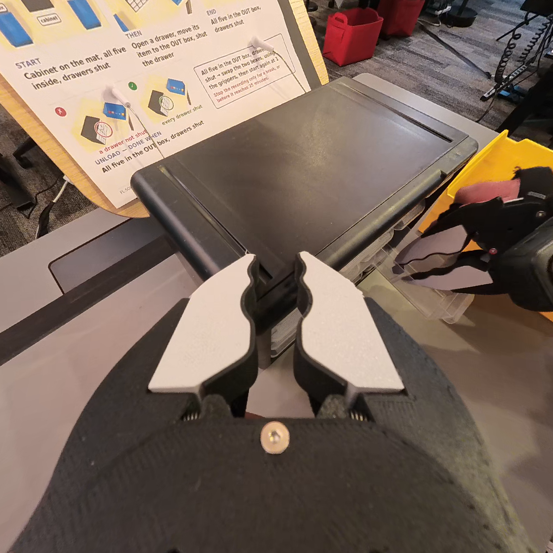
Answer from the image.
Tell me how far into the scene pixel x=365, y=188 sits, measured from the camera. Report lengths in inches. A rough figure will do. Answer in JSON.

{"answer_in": 7}

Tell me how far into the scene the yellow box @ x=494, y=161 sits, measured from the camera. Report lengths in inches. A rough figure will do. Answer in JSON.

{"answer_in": 17}

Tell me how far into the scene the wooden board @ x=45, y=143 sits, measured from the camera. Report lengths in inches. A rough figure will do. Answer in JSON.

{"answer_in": 7}

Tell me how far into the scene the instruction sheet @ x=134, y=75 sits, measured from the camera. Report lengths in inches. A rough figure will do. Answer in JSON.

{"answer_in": 8}

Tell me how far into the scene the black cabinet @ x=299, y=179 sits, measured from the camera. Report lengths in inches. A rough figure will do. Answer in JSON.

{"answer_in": 7}

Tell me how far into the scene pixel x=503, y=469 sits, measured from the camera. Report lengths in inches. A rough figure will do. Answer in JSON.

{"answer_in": 11}

